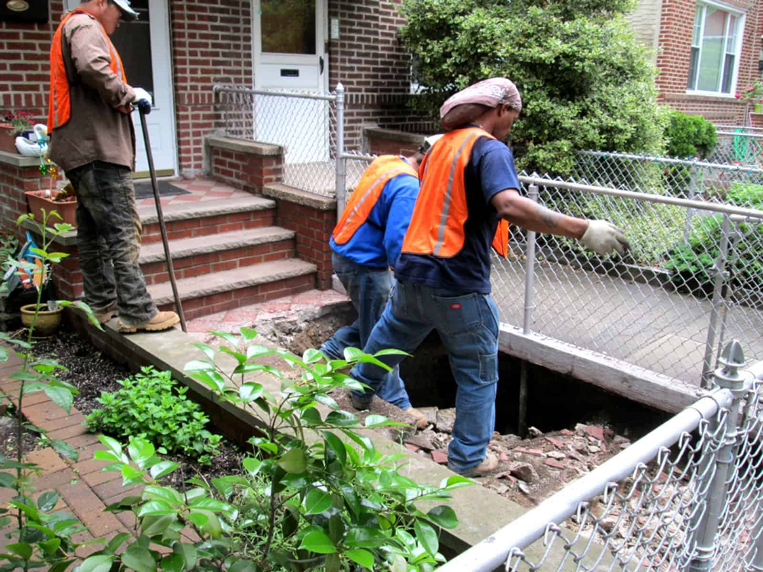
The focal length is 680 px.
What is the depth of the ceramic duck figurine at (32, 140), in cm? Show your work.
Edge pixels: (15, 139), (49, 139)
Physical size ≈ 24.8 cm
Size in pixels = 49 − 15 = 34 px
Depth = focal length × physical size / size in pixels = 680 × 24.8 / 34 = 496.0 cm
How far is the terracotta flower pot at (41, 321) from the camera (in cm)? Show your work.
Edge pixels: (20, 319), (61, 319)
Physical size ≈ 28.8 cm
Size in pixels = 61 − 20 = 41 px
Depth = focal length × physical size / size in pixels = 680 × 28.8 / 41 = 477.7 cm
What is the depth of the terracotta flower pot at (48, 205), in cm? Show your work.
Edge pixels: (27, 206), (76, 206)
Physical size ≈ 34.3 cm
Size in pixels = 76 − 27 = 49 px
Depth = focal length × physical size / size in pixels = 680 × 34.3 / 49 = 476.0 cm
